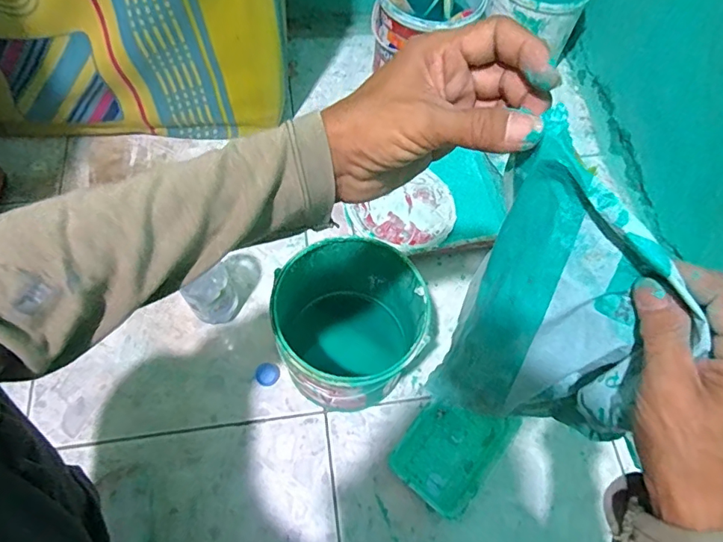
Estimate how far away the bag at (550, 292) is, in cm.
33.2
